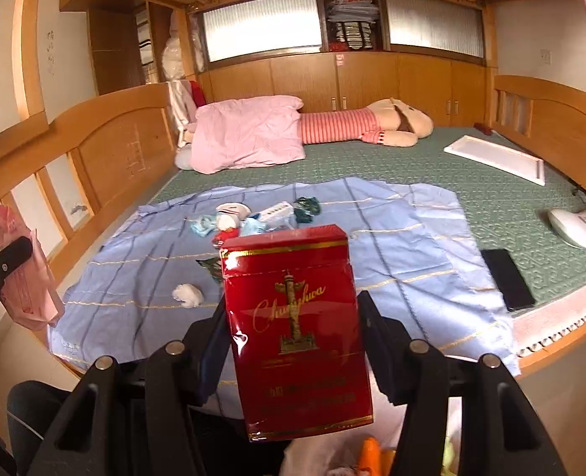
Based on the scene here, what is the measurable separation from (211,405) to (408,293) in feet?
1.241

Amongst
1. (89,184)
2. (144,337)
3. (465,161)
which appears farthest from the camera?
(465,161)

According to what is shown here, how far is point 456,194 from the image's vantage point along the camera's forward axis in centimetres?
68.2

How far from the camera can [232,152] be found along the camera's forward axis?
1027 mm

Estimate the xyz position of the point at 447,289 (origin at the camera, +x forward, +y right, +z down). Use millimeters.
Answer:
(410, 284, 96)

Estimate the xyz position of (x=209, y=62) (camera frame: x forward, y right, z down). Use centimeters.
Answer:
(134.4, -55.1, -114.0)

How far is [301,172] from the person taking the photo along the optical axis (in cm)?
93.7

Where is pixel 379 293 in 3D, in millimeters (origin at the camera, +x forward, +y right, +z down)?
(437, 153, 99)

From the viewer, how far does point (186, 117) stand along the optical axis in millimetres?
1215

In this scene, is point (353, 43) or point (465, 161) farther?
point (353, 43)

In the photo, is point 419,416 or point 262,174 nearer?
point 419,416

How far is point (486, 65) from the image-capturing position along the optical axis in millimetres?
1080

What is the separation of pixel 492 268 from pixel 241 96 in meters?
1.554

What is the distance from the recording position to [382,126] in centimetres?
111.8

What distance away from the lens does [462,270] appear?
0.438m

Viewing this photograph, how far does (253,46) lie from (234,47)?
12.2 cm

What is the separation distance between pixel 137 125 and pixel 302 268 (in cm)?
111.3

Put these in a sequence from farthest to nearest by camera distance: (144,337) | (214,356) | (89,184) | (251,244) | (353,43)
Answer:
(353,43), (89,184), (144,337), (251,244), (214,356)

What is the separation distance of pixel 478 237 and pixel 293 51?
145.8 cm

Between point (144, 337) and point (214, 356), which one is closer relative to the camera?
point (214, 356)

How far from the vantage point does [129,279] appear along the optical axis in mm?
541

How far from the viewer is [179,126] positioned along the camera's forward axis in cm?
119.8

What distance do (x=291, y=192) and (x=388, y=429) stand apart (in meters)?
0.681
